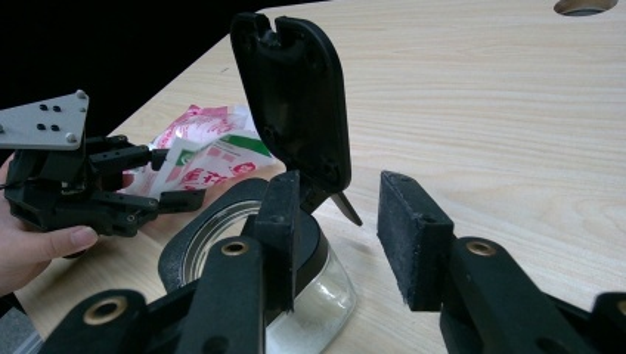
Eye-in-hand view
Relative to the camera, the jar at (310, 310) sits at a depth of 20.0 centimeters.
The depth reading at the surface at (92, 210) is 24.3 centimeters.
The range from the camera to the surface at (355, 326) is 19.2 centimeters.
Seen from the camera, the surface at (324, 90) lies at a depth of 11.5 centimeters.
